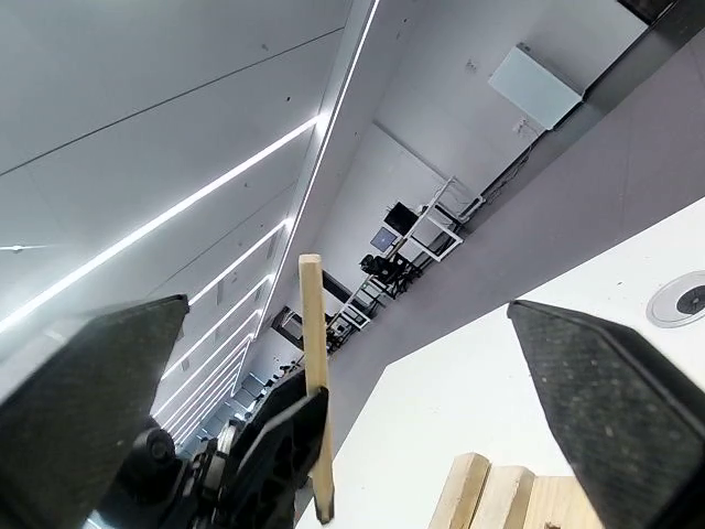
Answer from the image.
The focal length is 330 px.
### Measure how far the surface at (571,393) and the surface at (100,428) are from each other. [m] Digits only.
0.094

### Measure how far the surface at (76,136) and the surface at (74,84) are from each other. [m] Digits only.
0.235

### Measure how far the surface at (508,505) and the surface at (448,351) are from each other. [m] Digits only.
0.356

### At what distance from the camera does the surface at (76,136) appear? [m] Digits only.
1.557

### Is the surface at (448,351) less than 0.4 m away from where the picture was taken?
No.

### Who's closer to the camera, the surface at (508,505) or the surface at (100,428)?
surface at (100,428)

